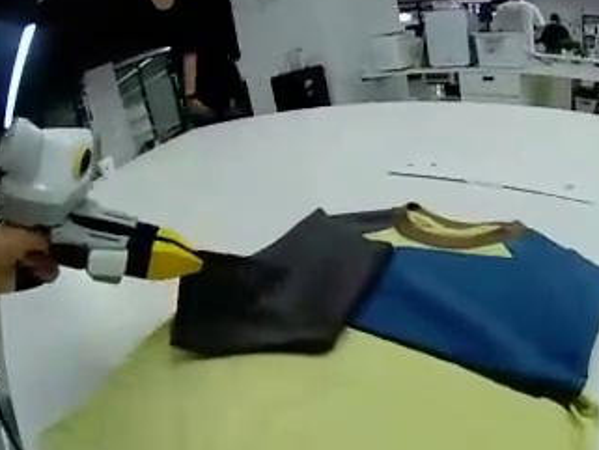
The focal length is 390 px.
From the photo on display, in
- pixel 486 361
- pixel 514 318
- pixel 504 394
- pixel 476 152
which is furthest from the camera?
pixel 476 152

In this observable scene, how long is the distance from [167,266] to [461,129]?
0.66 metres

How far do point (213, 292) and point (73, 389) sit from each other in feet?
0.57

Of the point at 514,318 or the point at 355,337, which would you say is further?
the point at 355,337

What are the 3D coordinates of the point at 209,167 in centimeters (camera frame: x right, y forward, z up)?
(-22.4, 95.5, 14.8)

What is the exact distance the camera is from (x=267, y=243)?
1.487 feet

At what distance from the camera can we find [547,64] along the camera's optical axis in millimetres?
2193

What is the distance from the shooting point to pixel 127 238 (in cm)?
29.2

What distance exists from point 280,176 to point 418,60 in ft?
7.26

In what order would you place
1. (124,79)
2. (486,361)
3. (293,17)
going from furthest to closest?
(124,79), (293,17), (486,361)

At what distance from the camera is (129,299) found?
0.43 meters

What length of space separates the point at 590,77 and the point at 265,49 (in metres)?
2.42

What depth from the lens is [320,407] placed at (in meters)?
0.22

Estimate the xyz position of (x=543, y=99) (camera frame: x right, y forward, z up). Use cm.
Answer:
(161.7, 229.9, 98.0)

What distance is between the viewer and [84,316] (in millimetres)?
435

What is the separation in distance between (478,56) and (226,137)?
166.8cm

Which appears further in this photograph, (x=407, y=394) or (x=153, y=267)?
(x=153, y=267)

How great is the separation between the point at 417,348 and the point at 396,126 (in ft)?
2.37

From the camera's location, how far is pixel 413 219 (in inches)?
15.83

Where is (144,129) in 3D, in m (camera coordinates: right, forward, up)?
(-2.649, 6.189, 1.681)

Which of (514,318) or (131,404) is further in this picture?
(131,404)

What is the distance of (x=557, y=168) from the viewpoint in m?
0.48

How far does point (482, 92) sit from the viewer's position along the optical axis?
210.2 cm
